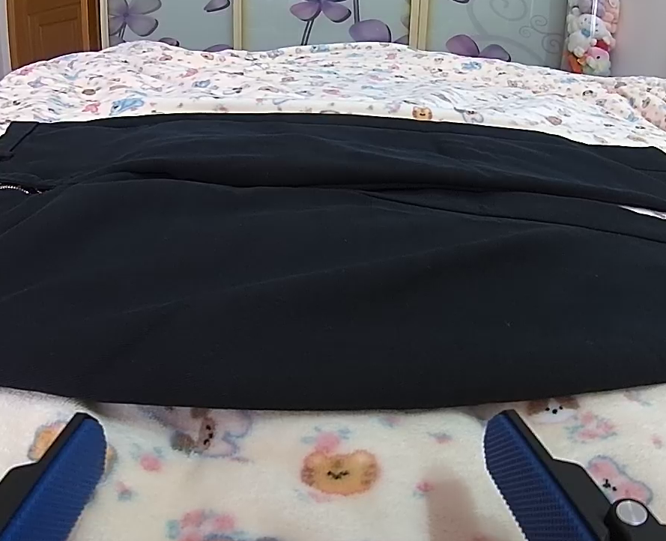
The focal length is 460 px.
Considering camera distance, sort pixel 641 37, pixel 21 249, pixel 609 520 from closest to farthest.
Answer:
pixel 609 520 → pixel 21 249 → pixel 641 37

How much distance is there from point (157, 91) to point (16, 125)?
0.878 feet

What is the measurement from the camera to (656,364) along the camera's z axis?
17.0 cm

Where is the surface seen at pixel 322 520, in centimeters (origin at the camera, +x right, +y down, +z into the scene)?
(-0.2, 6.6, 11.0)

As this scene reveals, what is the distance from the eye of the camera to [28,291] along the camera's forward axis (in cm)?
16.6

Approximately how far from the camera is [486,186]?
31.8cm

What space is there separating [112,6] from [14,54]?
3.957ft

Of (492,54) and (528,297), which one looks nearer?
(528,297)

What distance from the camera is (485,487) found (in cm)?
12.1

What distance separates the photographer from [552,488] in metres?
0.08

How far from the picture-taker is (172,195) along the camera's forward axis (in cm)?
25.5

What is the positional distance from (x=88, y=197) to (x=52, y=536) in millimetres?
207

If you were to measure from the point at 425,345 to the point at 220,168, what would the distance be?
186 millimetres

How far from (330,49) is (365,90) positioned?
475 millimetres

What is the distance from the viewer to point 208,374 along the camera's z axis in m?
0.14

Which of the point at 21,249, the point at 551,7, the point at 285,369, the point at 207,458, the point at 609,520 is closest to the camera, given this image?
the point at 609,520

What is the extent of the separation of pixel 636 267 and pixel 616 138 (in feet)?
1.67

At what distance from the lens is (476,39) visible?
6.592 feet

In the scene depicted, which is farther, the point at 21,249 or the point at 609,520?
the point at 21,249

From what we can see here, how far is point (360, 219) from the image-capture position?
9.61 inches

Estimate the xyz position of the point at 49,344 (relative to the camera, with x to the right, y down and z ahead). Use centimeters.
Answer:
(-10.3, 2.6, 14.3)

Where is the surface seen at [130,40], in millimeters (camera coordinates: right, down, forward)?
(-1022, -1215, 2014)

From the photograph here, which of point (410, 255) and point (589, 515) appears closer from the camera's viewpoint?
point (589, 515)
